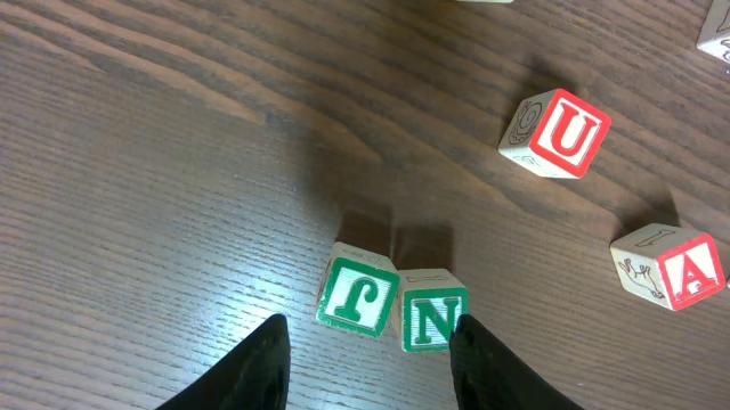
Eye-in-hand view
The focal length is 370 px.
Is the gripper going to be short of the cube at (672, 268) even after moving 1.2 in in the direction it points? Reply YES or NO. YES.
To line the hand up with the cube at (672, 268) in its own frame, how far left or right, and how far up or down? 5.7 in right, 1.2 in down.
